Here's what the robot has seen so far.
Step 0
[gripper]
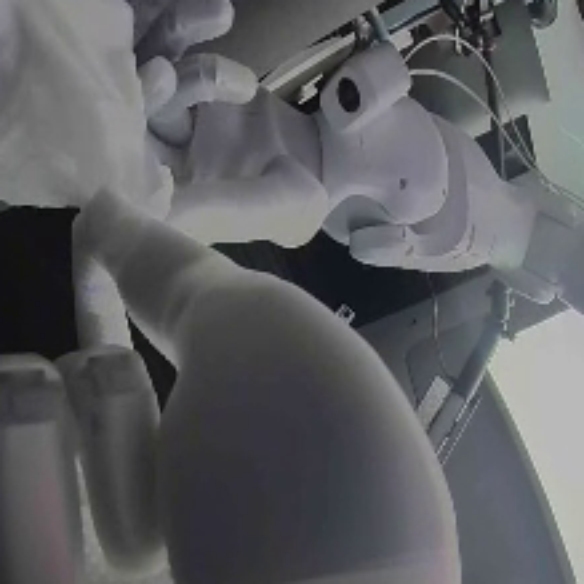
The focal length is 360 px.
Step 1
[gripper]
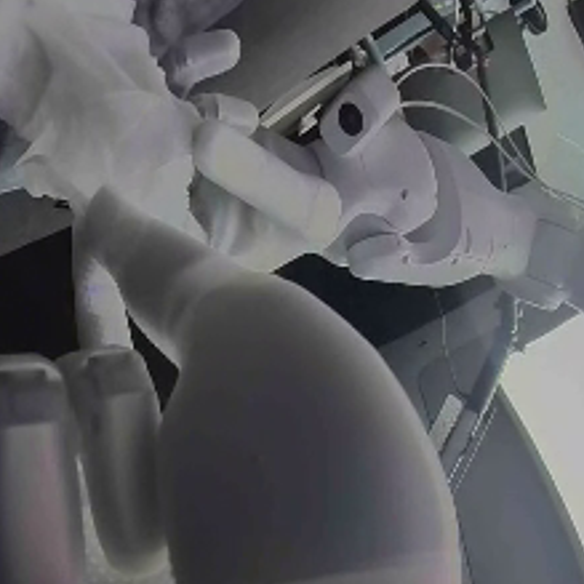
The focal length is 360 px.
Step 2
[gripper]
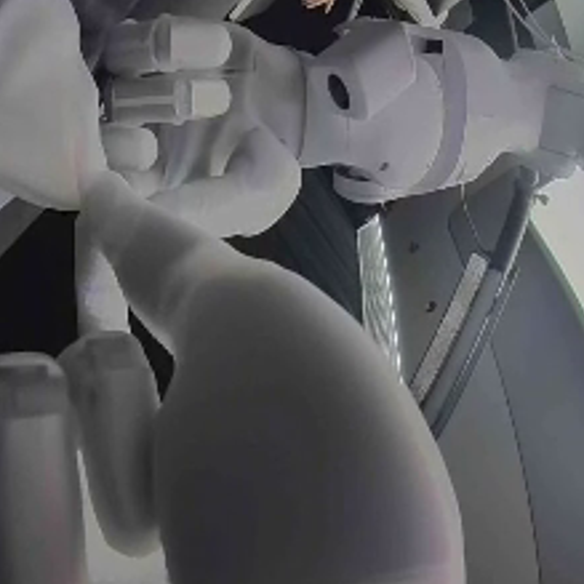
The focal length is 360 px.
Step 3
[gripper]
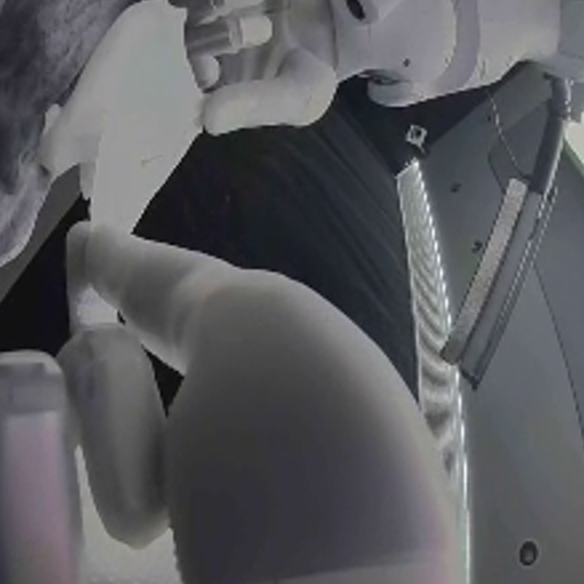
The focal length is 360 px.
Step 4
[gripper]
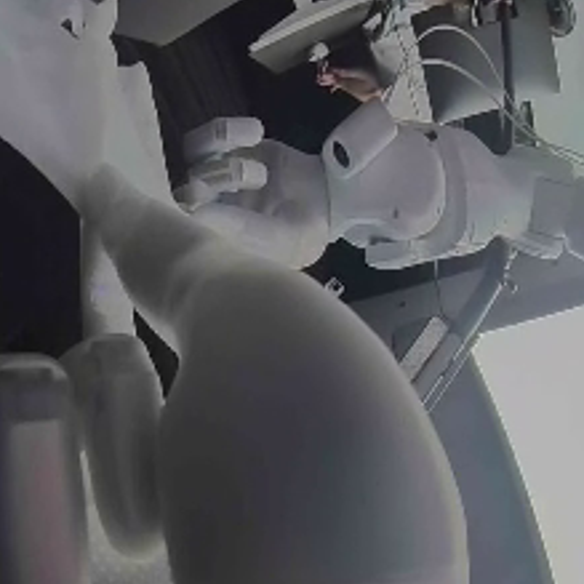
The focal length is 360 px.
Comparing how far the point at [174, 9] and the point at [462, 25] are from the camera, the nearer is the point at [174, 9].
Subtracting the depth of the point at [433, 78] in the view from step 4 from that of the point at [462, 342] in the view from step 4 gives -524 mm.
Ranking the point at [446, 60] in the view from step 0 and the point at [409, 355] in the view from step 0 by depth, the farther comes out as the point at [409, 355] in the view from step 0.
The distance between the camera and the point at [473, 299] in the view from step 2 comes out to 801 mm.
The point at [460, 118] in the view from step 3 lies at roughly 2578 mm from the camera.
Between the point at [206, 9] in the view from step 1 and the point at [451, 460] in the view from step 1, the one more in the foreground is the point at [206, 9] in the view from step 1.
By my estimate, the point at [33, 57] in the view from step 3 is 122 mm from the camera.
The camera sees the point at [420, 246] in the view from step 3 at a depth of 2320 mm.
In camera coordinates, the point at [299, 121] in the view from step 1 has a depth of 1870 mm.
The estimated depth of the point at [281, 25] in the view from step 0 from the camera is 398 mm.
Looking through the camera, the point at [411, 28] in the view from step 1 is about 1123 mm away.
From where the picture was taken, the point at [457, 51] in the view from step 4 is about 1190 mm away.
